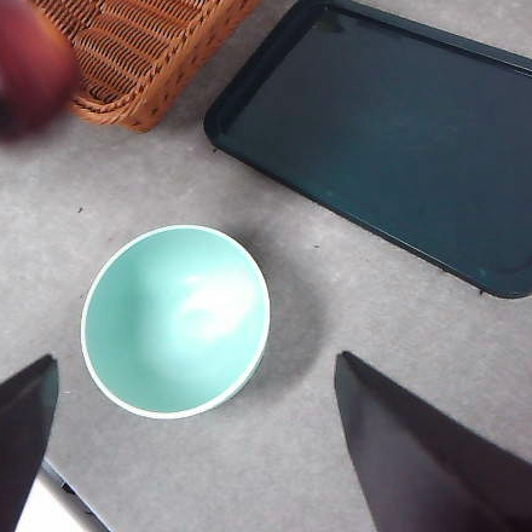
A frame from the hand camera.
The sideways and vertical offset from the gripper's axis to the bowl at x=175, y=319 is 1.4 centimetres left and 11.8 centimetres down.
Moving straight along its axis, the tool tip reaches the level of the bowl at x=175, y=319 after 23.2 centimetres.
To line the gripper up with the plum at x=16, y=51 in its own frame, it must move 6.5 centimetres up.
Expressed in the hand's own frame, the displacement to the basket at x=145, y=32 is 4.6 centimetres left, 6.9 centimetres up and 43.8 centimetres forward.
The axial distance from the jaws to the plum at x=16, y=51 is 8.2 centimetres.
